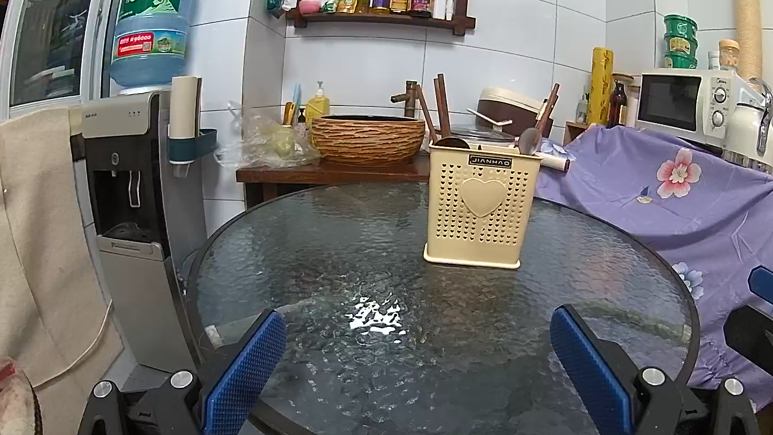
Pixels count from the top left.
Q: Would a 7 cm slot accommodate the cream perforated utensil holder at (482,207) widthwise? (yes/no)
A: No.
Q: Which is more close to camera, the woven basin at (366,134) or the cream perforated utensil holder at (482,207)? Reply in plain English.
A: Weighing the woven basin at (366,134) against the cream perforated utensil holder at (482,207) for camera distance, the nearer is the cream perforated utensil holder.
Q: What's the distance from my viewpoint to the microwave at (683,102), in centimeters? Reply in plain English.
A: The distance between the lens and the microwave at (683,102) is 79.1 cm.
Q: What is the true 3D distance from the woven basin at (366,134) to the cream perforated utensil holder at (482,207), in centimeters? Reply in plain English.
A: The real-world distance between the woven basin at (366,134) and the cream perforated utensil holder at (482,207) is approximately 61.2 cm.
